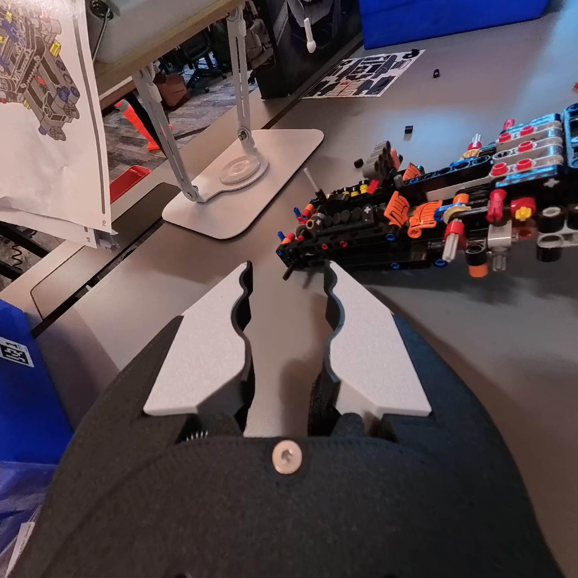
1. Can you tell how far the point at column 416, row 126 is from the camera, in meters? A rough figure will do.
0.29 m
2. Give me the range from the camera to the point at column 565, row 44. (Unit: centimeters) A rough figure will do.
30 cm
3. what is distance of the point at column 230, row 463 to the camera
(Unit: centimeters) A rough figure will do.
5 cm
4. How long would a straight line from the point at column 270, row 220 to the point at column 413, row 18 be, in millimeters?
465 mm
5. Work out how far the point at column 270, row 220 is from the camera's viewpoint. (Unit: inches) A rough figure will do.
11 in
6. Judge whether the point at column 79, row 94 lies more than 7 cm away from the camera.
yes
